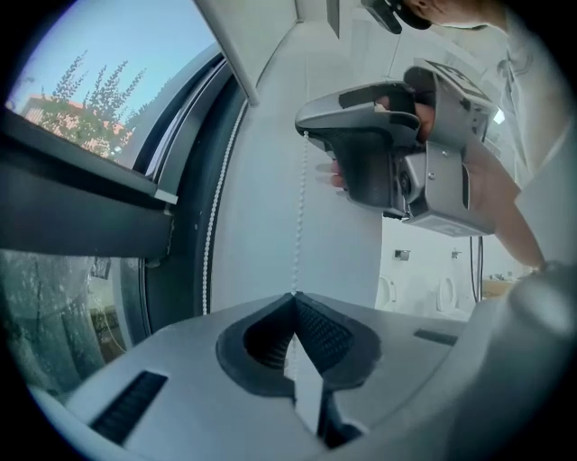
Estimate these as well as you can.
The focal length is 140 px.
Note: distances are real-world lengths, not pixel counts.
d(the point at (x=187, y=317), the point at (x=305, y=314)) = 7.4 in
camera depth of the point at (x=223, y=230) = 7.3 in
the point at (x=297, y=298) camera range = 3.1 in
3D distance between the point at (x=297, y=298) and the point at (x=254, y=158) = 7.9 in
